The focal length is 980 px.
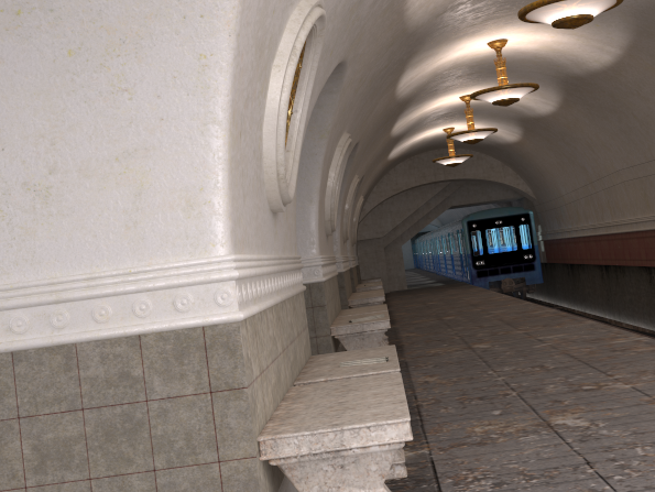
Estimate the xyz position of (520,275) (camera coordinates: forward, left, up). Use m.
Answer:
(29.08, -5.76, -0.89)

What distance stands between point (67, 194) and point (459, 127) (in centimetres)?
2028

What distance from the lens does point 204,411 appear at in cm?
385

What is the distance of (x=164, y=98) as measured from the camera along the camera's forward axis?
12.6 ft

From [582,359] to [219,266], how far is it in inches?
221

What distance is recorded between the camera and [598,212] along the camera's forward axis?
70.1ft

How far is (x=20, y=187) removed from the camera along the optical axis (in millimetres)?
3893

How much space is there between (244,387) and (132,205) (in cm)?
84

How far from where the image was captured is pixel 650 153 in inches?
637

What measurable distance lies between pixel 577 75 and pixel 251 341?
498 inches

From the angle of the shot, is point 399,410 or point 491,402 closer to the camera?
point 399,410

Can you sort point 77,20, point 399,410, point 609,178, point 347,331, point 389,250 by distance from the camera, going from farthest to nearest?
point 389,250
point 609,178
point 347,331
point 399,410
point 77,20

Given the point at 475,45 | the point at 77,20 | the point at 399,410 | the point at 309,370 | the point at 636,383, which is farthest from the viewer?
the point at 475,45

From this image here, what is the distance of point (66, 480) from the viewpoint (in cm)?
388

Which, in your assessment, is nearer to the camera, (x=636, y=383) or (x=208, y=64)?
(x=208, y=64)

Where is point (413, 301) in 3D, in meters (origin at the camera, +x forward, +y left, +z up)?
(22.95, -2.02, -1.29)

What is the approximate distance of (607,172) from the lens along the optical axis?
1935 cm

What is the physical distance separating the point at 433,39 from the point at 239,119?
331 inches

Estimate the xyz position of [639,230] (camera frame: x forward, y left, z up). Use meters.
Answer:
(18.24, -5.89, 0.29)

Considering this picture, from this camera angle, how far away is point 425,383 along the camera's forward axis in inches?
336

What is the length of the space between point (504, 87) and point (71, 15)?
10.4 m

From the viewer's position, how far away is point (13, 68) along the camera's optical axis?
3.78m
